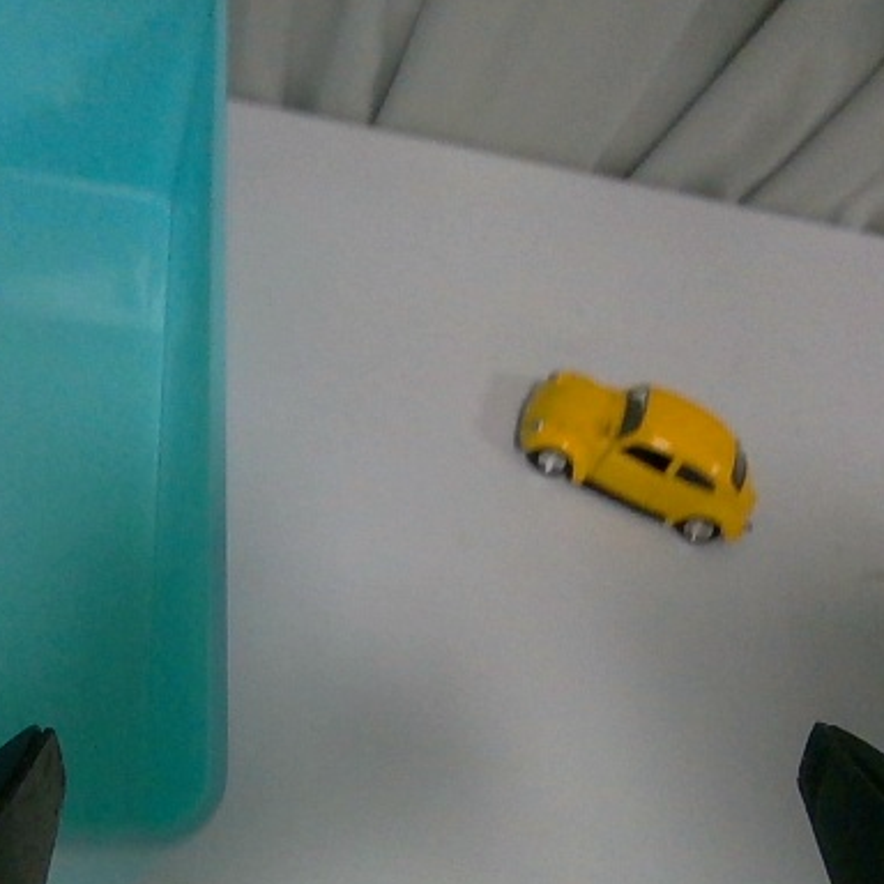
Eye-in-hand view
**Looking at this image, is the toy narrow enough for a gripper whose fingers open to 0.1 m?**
Yes.

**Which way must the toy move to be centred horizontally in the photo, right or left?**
left

